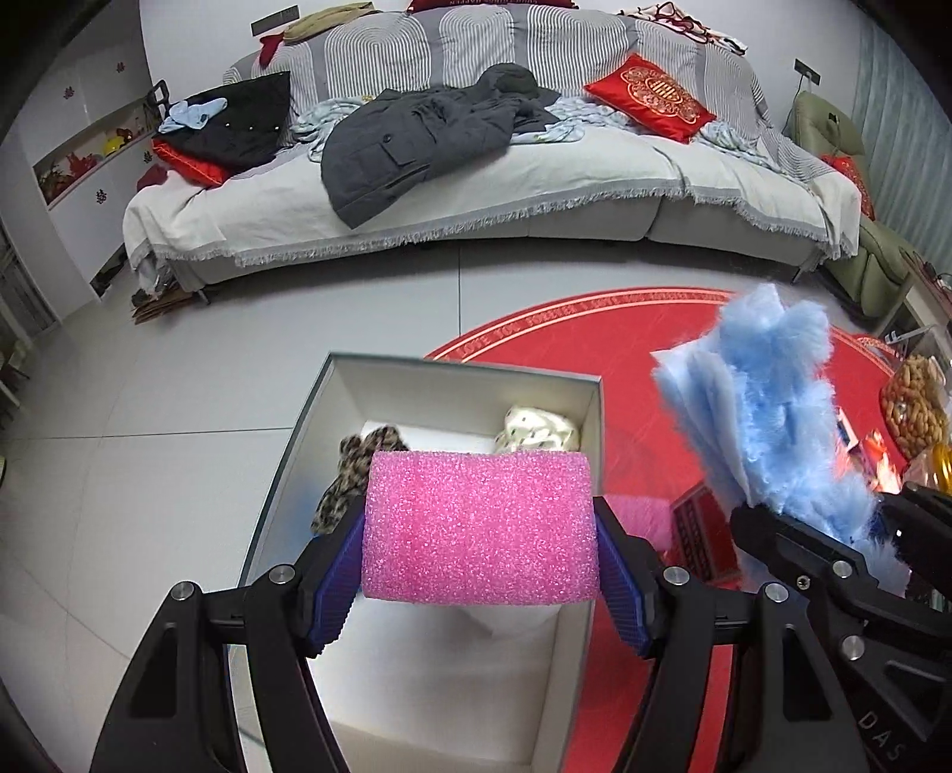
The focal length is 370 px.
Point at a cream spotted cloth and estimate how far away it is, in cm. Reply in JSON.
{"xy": [539, 431], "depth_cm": 25.2}
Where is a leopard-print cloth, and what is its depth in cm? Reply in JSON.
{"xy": [351, 470], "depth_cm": 22.0}
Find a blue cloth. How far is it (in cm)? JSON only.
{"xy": [768, 411], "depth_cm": 7.7}
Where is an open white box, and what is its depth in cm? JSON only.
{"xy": [453, 381], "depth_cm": 25.9}
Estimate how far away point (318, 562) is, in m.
0.08
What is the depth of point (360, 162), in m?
0.75
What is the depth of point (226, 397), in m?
0.91
